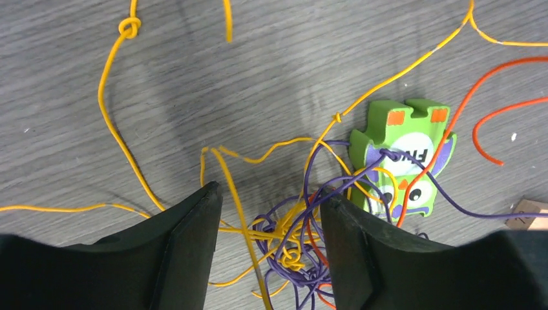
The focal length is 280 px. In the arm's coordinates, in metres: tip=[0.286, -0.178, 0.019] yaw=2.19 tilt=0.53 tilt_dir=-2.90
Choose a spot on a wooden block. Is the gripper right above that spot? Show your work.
Wooden block: at (528, 206)
Going straight down, the gripper lands at: (265, 182)
Error right in the image ≈ 0.196 m
Error up in the image ≈ -0.038 m
Image right, in the arm's axes = (cos(yaw), sin(yaw)) = (cos(2.19), sin(2.19)) = (-0.580, 0.814)
Image up, in the arm's axes = (-sin(yaw), cos(yaw)) = (-0.814, -0.580)
Move = error right × image right + error up × image up = 0.196 × (-0.580, 0.814) + (-0.038) × (-0.814, -0.580) = (-0.083, 0.182) m
Goal = tip + move = (0.286, -0.178) + (-0.083, 0.182) = (0.203, 0.004) m
Length of the move = √((-0.083)² + 0.182²) = 0.200 m
Lined up (within 0.02 m)? 0.200 ≥ 0.02, so no
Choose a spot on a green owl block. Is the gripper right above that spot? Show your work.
Green owl block: at (406, 126)
Going straight down, the gripper lands at: (265, 182)
Error right in the image ≈ 0.069 m
Error up in the image ≈ 0.034 m
Image right, in the arm's axes = (cos(yaw), sin(yaw)) = (cos(2.19), sin(2.19)) = (-0.580, 0.814)
Image up, in the arm's axes = (-sin(yaw), cos(yaw)) = (-0.814, -0.580)
Move = error right × image right + error up × image up = 0.069 × (-0.580, 0.814) + 0.034 × (-0.814, -0.580) = (-0.068, 0.036) m
Goal = tip + move = (0.286, -0.178) + (-0.068, 0.036) = (0.218, -0.142) m
Length of the move = √((-0.068)² + 0.036²) = 0.077 m
Lined up (within 0.02 m)? 0.077 ≥ 0.02, so no
